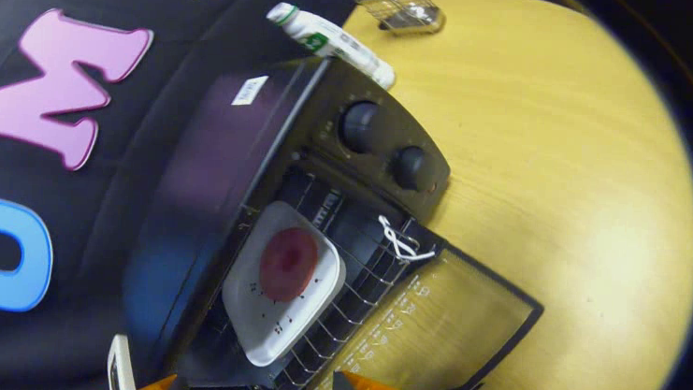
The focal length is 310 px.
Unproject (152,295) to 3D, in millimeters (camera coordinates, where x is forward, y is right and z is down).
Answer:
(205, -160, 93)

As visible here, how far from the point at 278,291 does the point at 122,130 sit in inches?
20.00

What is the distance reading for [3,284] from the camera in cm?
31.5

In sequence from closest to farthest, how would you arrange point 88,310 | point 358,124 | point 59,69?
point 358,124 → point 59,69 → point 88,310

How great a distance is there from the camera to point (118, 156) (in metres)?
0.491

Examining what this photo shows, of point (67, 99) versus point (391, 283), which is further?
point (67, 99)

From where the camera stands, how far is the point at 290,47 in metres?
0.677

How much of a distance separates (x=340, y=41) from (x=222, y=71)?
369mm

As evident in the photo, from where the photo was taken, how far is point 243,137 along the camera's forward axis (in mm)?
197

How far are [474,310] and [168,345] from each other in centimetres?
25.0

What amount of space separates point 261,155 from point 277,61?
0.610 metres

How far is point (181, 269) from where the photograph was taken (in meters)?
0.183

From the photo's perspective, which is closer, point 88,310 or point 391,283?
point 391,283

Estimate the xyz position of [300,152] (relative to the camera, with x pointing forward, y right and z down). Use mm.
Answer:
(178, -26, -29)

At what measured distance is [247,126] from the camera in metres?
0.200

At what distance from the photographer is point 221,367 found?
24.3 cm

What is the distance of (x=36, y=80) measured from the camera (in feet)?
1.078

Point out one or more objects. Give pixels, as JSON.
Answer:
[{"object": "lowered glass door", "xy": [430, 326]}]
